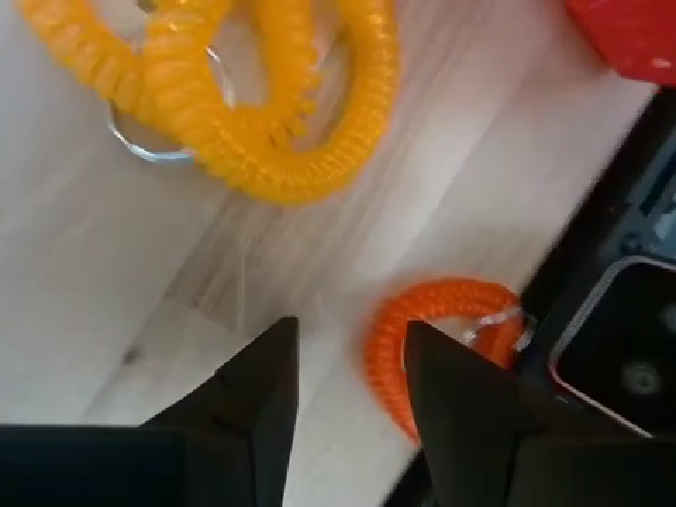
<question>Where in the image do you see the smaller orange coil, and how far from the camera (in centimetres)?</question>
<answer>column 390, row 347, 12.4 cm</answer>
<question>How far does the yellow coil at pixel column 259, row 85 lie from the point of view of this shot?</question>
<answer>10.0 cm</answer>
